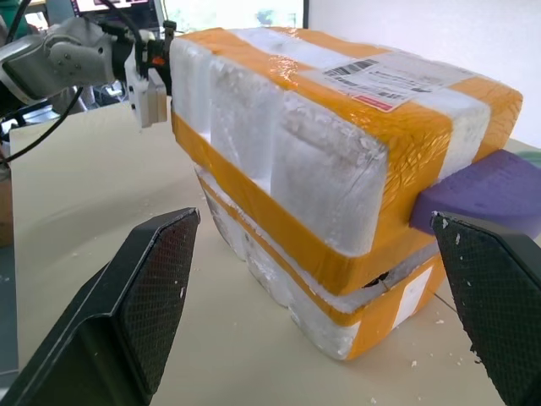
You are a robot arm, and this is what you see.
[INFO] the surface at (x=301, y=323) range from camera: 313 millimeters.
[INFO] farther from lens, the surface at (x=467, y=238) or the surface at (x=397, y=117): The surface at (x=397, y=117).
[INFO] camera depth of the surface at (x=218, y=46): 264 millimeters.
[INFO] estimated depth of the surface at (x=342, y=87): 184 millimeters.
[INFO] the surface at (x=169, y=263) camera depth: 79 millimeters.
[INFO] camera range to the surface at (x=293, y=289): 290 millimeters.
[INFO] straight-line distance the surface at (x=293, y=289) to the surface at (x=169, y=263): 224 millimeters.
